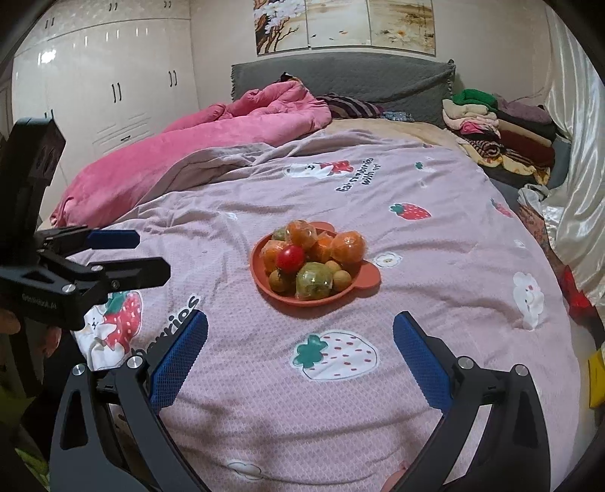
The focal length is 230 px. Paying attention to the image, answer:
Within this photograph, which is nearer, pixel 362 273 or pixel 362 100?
pixel 362 273

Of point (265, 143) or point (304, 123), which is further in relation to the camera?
point (304, 123)

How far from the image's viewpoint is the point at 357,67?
1.507 metres

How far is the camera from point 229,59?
74.35 inches

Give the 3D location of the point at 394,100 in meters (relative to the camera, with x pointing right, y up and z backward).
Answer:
(0.785, 1.236, -1.526)

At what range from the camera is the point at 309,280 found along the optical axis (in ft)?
0.752

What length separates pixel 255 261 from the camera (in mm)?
293

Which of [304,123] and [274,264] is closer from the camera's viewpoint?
[274,264]

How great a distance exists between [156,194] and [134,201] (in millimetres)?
61

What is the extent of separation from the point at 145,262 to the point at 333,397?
17.2 cm

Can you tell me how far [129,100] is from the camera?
1539 millimetres

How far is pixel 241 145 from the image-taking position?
60.8 cm

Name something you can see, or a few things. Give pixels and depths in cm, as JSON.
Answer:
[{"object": "red tomato", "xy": [290, 257], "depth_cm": 25.2}, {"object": "orange bear-eared plate", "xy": [363, 282], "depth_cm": 24.0}]

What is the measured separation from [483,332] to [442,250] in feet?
0.431

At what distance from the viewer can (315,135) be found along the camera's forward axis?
2.869ft

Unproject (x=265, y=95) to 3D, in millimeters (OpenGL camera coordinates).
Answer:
(-232, 1032, -1294)

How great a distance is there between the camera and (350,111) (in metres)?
1.424

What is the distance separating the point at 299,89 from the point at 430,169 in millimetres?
1343
